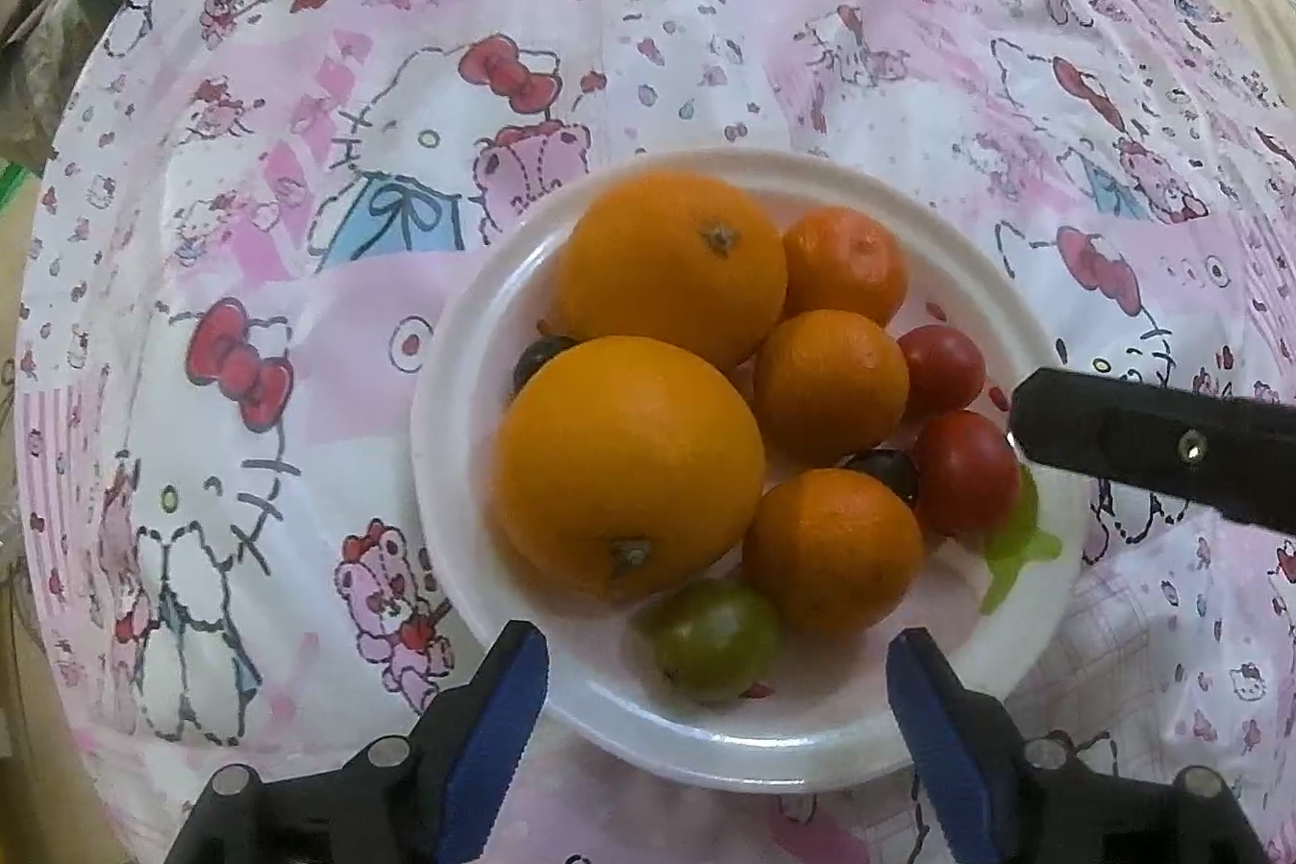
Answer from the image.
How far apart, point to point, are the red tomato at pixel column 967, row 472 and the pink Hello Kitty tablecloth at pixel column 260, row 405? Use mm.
It's about 207 millimeters.

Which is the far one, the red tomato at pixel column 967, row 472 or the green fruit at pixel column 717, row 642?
It's the red tomato.

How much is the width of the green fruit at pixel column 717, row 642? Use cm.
I'd put it at 3.1 centimeters.

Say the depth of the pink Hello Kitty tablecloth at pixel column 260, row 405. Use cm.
The pink Hello Kitty tablecloth at pixel column 260, row 405 sits about 13.6 centimeters away.

